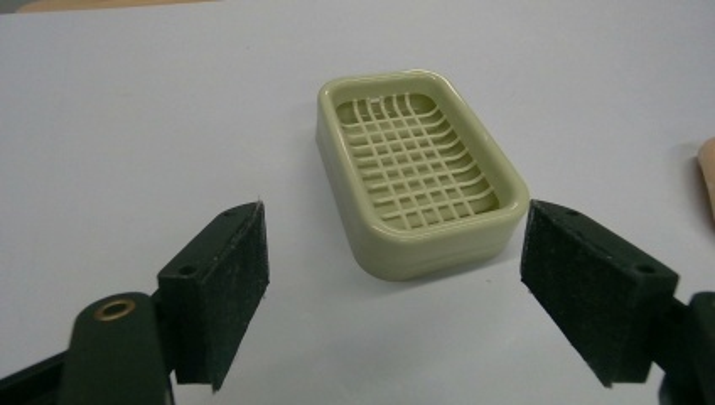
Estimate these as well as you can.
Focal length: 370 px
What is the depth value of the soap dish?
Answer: 205 millimeters.
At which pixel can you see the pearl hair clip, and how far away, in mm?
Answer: No pearl hair clip in view, so I can't say.
